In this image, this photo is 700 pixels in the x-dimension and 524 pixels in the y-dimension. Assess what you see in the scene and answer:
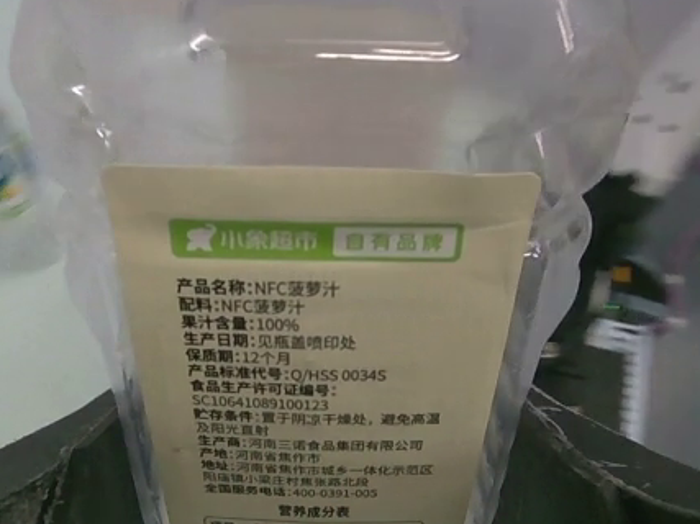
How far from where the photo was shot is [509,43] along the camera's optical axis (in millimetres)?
89

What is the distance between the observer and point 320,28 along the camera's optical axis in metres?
0.081

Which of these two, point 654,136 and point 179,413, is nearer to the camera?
point 179,413

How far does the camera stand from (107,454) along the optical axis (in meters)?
0.096

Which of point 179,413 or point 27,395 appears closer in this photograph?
point 179,413

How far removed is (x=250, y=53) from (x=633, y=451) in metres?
0.075

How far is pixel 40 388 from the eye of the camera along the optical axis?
1.636 ft

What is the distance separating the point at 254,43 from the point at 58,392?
0.490 m

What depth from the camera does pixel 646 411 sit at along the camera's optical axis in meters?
0.507

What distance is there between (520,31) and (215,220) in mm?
49

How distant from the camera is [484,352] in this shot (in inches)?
3.62

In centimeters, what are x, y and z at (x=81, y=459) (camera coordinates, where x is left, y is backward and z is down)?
(3.8, -8.7, 2.8)

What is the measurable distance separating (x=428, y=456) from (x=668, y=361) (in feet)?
1.662

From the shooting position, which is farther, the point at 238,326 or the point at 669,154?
the point at 669,154

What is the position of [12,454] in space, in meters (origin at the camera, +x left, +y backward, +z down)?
(0.048, -0.088, 0.027)

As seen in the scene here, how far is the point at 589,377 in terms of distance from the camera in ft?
1.715

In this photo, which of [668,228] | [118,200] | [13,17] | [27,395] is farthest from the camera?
[13,17]

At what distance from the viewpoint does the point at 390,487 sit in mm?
102

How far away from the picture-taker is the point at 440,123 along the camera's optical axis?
85 millimetres

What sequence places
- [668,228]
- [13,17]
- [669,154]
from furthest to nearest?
[13,17] > [668,228] > [669,154]

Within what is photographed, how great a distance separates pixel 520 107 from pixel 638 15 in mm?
723

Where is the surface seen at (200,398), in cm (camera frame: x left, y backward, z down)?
(2.2, -9.3, 2.0)
